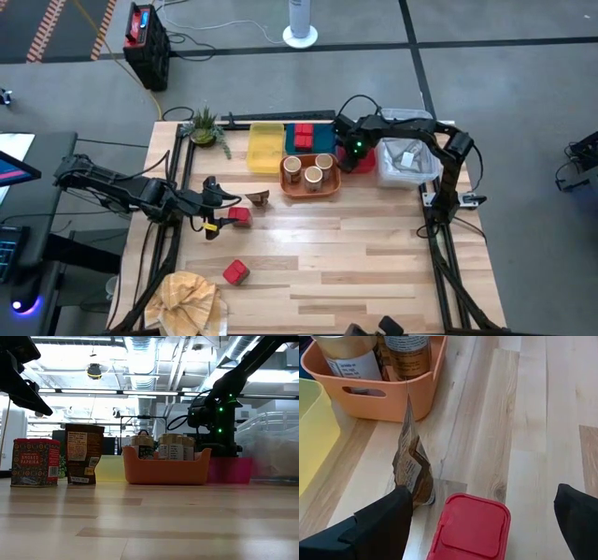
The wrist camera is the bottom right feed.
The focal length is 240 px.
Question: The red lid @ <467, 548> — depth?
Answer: It's about 6.0in away.

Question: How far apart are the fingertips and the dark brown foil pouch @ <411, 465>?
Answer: Estimated at 4.5in.

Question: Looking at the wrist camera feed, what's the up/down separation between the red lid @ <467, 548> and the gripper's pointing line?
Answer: Moving 2.1in down aligns it.

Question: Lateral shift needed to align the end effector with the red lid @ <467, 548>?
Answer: It comes to 0.3in left.

